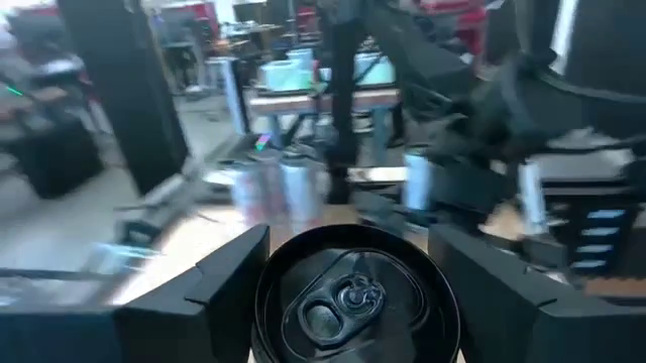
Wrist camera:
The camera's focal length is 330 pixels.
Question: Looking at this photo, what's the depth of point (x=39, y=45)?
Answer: Around 316.8 cm.

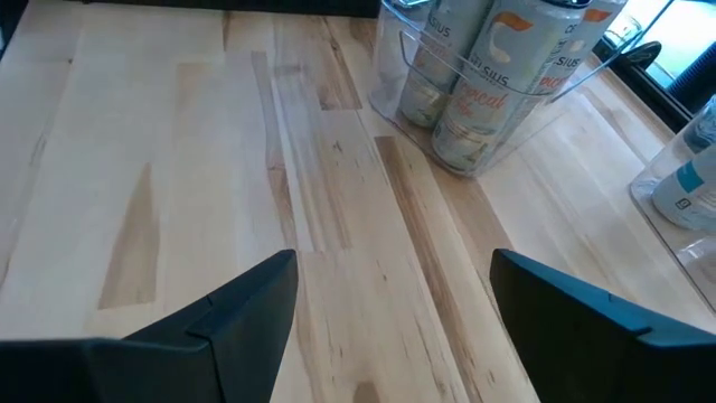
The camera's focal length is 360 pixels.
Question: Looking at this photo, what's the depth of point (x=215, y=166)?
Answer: Around 29.3 cm.

